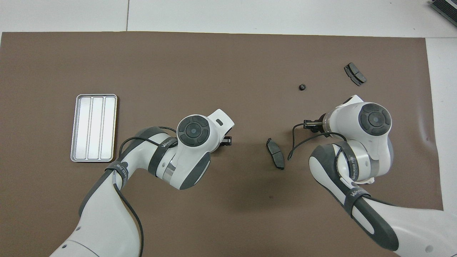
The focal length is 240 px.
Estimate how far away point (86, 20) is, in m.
0.938
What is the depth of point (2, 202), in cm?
82.5
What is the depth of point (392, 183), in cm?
85.6
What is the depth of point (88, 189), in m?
0.842
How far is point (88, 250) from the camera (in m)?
0.360
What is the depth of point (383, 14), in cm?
95.4
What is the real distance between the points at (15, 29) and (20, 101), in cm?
28.9
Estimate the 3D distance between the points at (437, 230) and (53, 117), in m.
1.098
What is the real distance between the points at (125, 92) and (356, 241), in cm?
96.3
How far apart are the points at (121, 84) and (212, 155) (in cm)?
42.2
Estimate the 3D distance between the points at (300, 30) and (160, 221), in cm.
86.7
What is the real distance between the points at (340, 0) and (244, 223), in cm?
92.1
